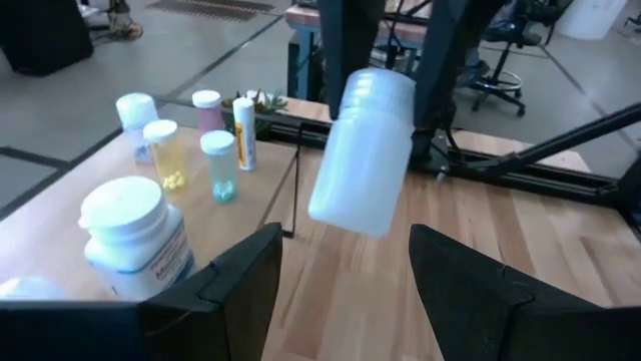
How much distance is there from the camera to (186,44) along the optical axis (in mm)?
3401

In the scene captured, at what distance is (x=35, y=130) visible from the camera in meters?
2.031

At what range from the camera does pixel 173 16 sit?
163.28 inches

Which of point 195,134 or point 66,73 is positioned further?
point 66,73

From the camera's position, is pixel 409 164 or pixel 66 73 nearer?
pixel 409 164

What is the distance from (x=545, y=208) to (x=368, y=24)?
559 millimetres

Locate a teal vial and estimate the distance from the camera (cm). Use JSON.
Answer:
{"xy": [221, 164], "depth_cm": 27.1}

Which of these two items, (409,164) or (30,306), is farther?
(409,164)

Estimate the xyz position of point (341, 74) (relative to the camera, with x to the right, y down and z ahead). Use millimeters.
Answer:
(8, -47, 140)

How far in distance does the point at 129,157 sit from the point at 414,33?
136.0 centimetres

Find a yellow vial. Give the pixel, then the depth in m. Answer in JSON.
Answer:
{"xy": [164, 155], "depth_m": 0.284}

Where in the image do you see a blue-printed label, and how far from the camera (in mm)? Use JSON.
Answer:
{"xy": [168, 267], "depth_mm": 194}

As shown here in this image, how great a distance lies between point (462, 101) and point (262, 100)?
256.5cm

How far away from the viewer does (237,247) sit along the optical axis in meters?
0.084

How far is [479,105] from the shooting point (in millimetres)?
2674

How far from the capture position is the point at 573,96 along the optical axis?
2.962 metres

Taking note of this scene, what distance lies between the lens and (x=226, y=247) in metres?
0.257

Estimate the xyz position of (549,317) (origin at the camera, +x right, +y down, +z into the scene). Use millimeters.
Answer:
(36, 21, 51)

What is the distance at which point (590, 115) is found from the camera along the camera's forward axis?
8.811ft

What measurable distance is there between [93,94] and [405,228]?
9.180 feet
